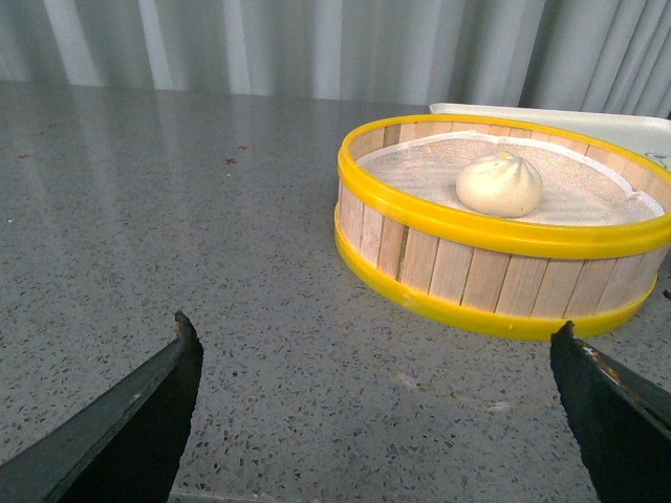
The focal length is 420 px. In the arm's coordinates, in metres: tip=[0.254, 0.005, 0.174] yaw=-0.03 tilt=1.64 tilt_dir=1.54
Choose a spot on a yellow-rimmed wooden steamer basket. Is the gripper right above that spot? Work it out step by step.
Yellow-rimmed wooden steamer basket: at (478, 272)
Where the gripper would land: below the image
Error right in the image ~ 0.062 m
Error up in the image ~ 0.100 m
Image right, in the arm's axes = (cos(yaw), sin(yaw)) = (cos(-0.03), sin(-0.03)) = (1.000, -0.030)
Image up, in the arm's axes = (-sin(yaw), cos(yaw)) = (0.030, 1.000)
Move = error right * image right + error up * image up = 0.062 * (1.000, -0.030) + 0.100 * (0.030, 1.000) = (0.065, 0.098) m
Goal = tip + move = (0.254, 0.005) + (0.065, 0.098) = (0.319, 0.103) m
Distance to move = sqrt(0.065**2 + 0.098**2) = 0.118 m
Lined up (within 0.02 m)? 0.118 >= 0.02, so no
